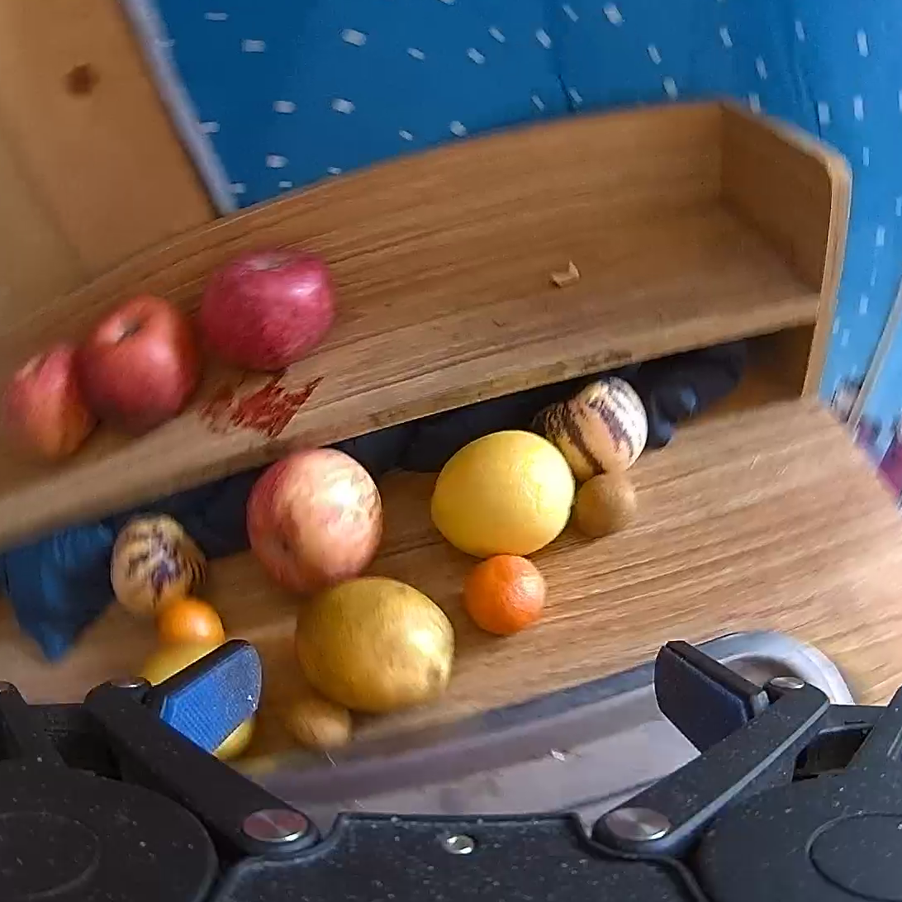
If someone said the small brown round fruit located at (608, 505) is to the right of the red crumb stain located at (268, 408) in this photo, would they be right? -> yes
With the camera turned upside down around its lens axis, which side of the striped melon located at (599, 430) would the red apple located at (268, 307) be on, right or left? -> right
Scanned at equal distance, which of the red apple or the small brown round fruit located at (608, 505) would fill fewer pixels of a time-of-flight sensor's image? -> the small brown round fruit
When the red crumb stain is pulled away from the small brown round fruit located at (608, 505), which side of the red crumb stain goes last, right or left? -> right
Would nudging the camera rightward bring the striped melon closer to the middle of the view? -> yes
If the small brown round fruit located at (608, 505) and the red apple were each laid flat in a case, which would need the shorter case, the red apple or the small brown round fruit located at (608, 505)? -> the small brown round fruit
